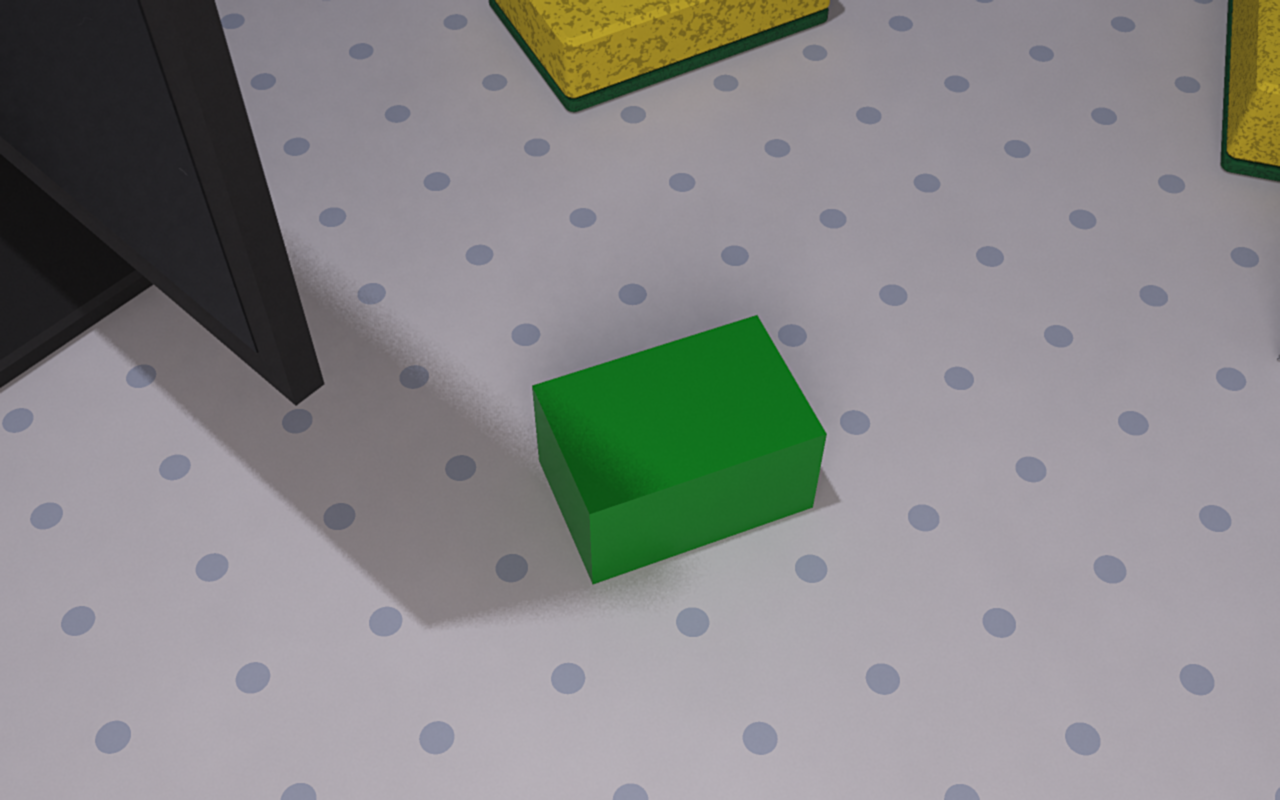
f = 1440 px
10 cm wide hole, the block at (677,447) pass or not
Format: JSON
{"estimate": true}
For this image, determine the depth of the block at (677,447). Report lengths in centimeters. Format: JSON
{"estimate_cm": 38.8}
